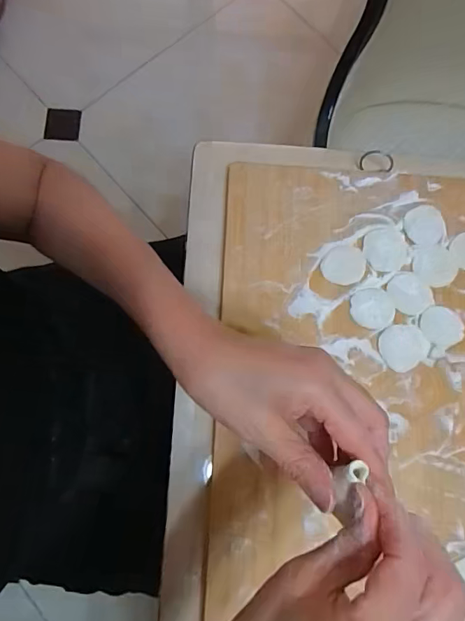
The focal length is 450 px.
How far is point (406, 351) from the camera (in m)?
0.42
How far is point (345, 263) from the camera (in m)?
0.44
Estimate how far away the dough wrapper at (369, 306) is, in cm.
42.7
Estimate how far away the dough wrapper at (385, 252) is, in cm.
44.3
